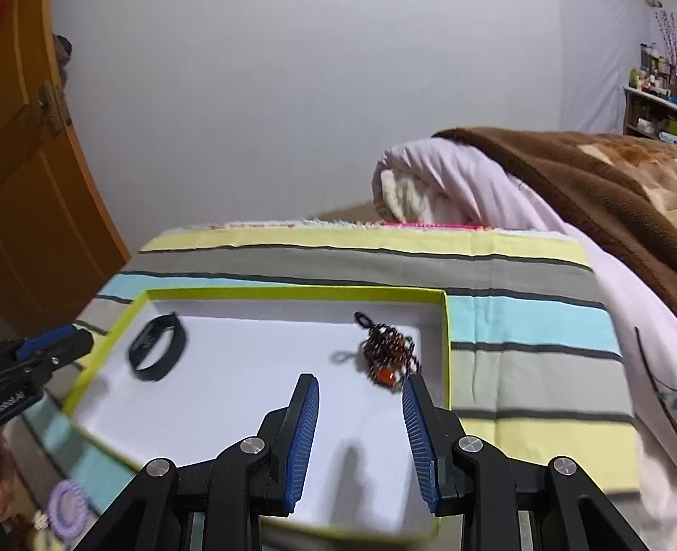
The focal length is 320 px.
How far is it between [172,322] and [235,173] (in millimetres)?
1036

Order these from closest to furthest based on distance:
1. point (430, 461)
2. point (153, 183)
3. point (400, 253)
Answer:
1. point (430, 461)
2. point (400, 253)
3. point (153, 183)

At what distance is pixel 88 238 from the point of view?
32.32 inches

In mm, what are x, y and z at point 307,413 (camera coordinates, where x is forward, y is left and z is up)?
(96, 10, -44)

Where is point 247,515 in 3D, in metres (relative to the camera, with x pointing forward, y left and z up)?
(0.051, 0.020, -0.049)

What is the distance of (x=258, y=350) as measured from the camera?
0.230m

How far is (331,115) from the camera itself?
3.613 ft

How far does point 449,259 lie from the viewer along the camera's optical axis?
274mm

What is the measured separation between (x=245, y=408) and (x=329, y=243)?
0.187 m

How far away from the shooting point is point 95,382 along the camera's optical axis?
207 mm

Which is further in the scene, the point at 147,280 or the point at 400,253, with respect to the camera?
the point at 147,280

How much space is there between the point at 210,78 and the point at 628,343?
1.288m

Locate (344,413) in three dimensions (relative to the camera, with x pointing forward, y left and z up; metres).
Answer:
(0.177, -0.003, -0.082)

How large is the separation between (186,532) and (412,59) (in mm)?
1343

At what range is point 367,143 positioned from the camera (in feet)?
3.904

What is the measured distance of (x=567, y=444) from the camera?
12.4cm

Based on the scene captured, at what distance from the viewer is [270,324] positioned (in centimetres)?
24.9

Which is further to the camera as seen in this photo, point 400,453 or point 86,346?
point 86,346

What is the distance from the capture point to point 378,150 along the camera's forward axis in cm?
121.0

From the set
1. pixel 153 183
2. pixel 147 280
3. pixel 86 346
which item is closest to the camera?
pixel 86 346

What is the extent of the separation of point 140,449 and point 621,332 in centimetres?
42.6

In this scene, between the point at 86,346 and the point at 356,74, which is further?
the point at 356,74

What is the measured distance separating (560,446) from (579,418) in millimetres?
23
